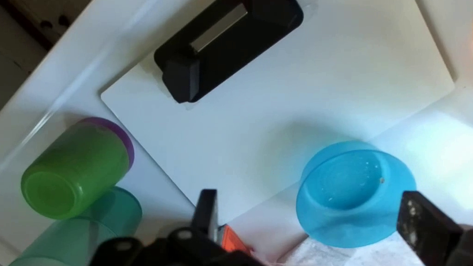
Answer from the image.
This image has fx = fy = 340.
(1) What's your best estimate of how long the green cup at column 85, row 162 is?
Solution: 4.6 inches.
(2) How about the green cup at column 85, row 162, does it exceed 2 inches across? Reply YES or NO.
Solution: YES.
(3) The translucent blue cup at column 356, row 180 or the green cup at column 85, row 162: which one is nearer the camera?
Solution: The green cup.
